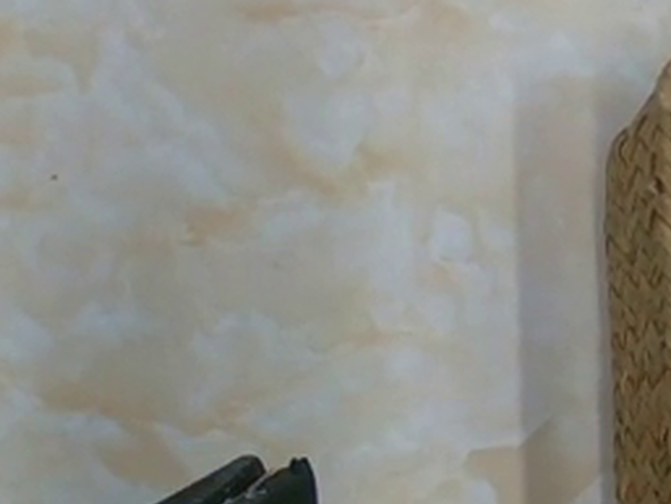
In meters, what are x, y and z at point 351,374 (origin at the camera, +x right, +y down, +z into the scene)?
(0.006, 0.038, 0.351)

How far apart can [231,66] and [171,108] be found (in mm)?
23

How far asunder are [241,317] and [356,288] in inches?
1.38

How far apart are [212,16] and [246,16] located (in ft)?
0.03

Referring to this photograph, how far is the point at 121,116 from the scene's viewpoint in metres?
0.37

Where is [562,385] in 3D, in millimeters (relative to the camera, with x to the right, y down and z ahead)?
(72, 42, 352)

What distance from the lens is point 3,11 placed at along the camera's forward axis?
1.239 feet

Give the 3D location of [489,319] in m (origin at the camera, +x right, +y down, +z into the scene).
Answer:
(0.049, 0.021, 0.357)

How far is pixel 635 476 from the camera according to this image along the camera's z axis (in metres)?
0.31

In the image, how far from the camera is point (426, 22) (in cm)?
38.3

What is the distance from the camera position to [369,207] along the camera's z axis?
0.36m

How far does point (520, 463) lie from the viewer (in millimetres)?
345

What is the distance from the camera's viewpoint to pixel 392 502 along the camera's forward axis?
34.2cm

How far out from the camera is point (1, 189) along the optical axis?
36.3 centimetres

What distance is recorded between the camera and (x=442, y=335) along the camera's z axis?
0.35 m
